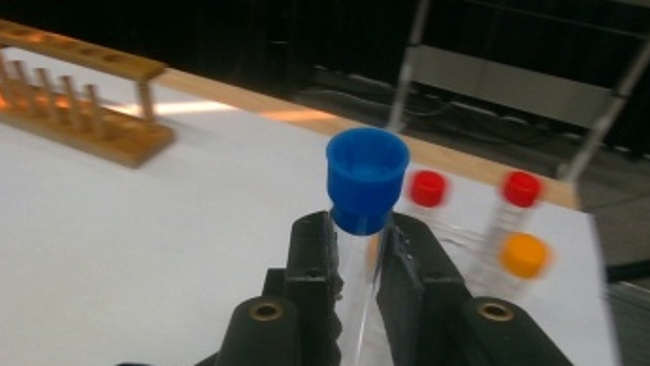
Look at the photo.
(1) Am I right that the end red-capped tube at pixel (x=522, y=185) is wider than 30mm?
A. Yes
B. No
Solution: B
